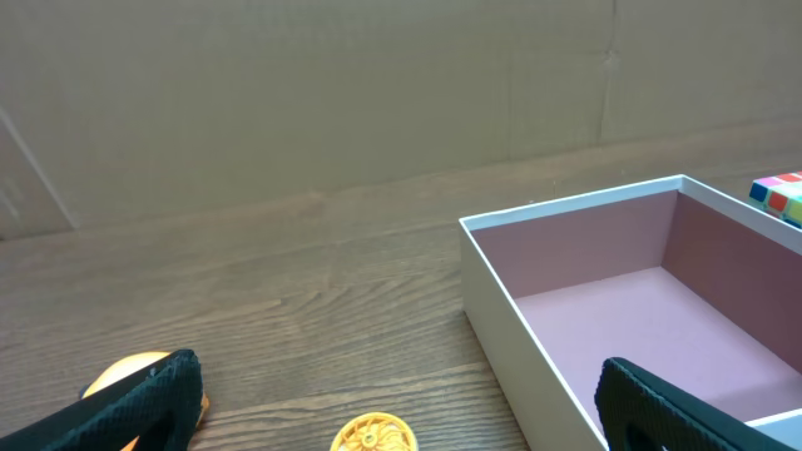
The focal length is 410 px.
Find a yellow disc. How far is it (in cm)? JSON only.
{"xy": [377, 431], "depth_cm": 23.9}
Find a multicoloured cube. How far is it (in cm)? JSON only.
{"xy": [775, 193], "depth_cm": 35.5}
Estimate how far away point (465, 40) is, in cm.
53.2
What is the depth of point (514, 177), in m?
0.572
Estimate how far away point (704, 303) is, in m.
0.322
